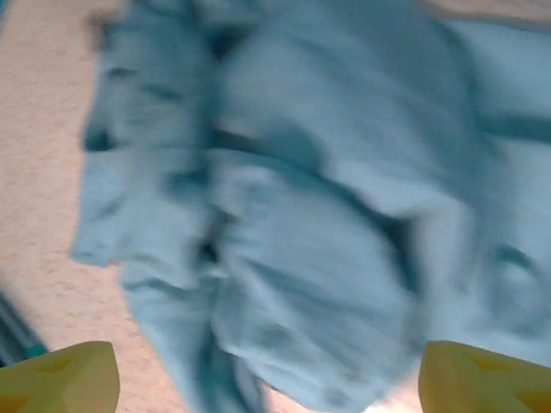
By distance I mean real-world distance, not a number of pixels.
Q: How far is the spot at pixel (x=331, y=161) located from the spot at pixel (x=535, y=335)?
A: I'd say 0.126 meters.
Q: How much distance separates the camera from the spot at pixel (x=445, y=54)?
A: Its depth is about 0.223 meters.
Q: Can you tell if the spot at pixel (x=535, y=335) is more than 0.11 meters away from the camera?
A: Yes
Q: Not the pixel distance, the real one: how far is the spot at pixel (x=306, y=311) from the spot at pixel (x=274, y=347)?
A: 0.028 meters or so.
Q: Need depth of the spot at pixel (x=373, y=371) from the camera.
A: Maybe 0.201 meters.
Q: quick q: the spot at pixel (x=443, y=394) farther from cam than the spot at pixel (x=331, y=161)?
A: No
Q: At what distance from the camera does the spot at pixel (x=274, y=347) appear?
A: Depth: 0.209 meters.
